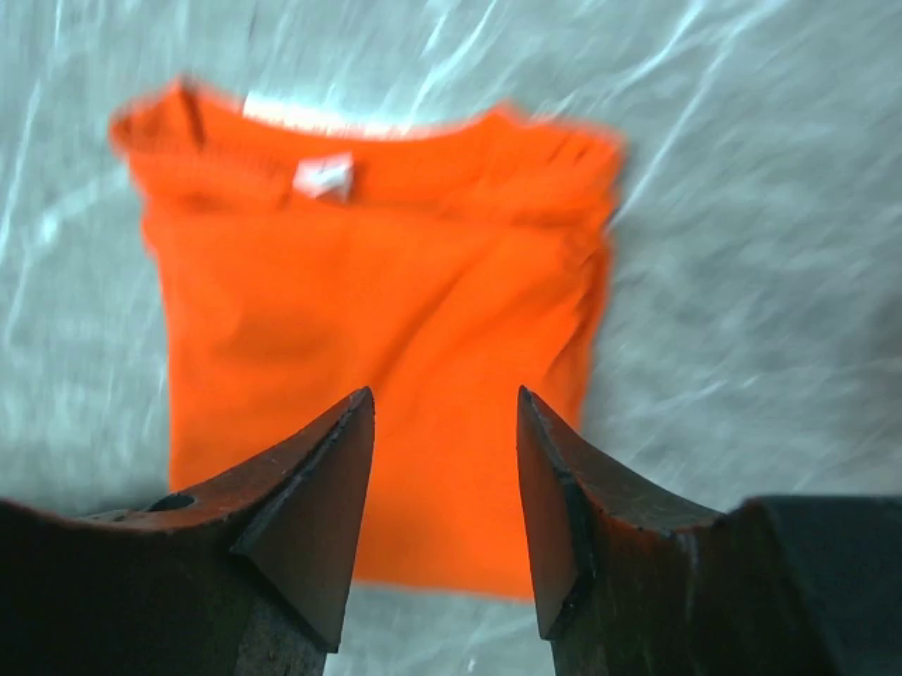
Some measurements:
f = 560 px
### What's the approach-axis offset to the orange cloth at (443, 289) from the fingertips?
0.090 m.

